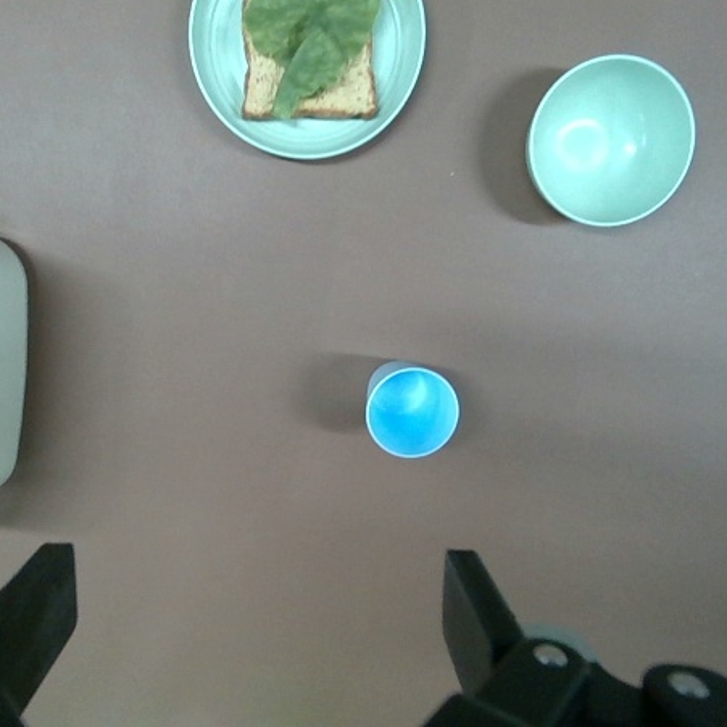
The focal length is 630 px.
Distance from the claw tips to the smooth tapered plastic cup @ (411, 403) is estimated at 44 cm.
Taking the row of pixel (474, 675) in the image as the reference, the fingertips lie above it.
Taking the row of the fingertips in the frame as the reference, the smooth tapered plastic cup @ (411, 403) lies above it.
